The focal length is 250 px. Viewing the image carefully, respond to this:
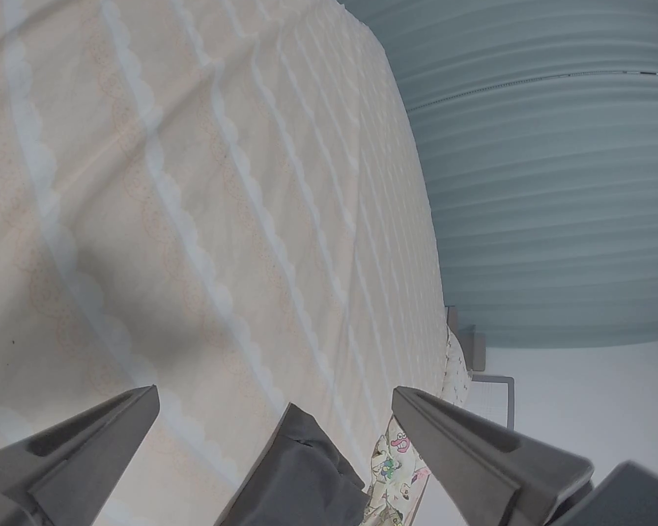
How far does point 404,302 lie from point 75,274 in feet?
2.045

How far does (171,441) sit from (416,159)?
1.184 metres

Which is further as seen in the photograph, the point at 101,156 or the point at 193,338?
the point at 193,338

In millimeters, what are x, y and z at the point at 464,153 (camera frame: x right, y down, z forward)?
(751, -580, 1283)

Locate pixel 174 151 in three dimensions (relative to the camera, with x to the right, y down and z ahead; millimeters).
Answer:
(-101, -77, 142)

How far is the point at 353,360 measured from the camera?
35.7 centimetres

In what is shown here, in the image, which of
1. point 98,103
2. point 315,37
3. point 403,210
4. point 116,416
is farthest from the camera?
point 403,210

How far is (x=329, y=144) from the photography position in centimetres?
33.7

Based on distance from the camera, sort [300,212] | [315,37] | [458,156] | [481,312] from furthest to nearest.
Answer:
[481,312]
[458,156]
[315,37]
[300,212]

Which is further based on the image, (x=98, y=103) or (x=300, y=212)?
(x=300, y=212)

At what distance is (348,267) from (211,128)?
24.1 cm

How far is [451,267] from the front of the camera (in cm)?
165.8

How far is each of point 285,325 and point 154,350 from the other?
0.124 metres

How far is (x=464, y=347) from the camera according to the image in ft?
5.772

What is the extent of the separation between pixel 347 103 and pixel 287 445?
0.503 m

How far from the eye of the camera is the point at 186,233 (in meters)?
0.150

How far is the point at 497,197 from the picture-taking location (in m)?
1.324

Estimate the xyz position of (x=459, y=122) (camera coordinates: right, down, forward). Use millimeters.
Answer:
(712, -723, 1210)

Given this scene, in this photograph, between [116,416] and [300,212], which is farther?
[300,212]

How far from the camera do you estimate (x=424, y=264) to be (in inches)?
36.01

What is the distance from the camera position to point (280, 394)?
219mm

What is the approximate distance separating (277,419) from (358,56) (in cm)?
77.4

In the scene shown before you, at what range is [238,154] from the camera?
19.3 centimetres
